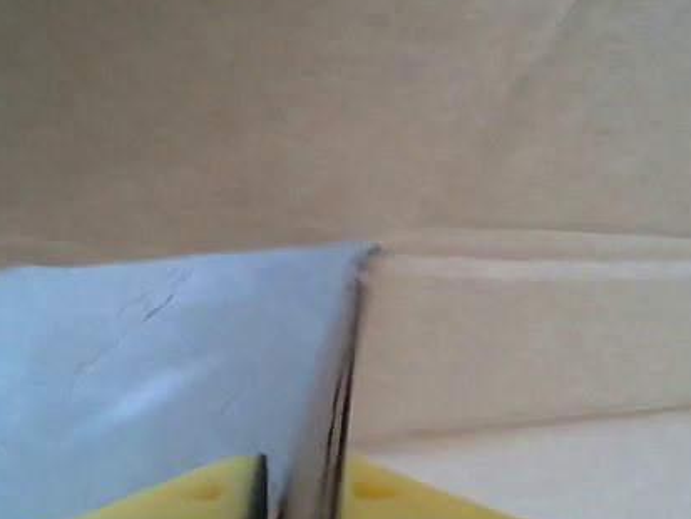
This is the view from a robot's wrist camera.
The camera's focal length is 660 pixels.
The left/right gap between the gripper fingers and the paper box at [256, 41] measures 6 mm left.
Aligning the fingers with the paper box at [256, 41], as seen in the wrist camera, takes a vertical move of 43 mm up.
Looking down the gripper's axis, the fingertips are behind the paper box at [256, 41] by 120 mm.
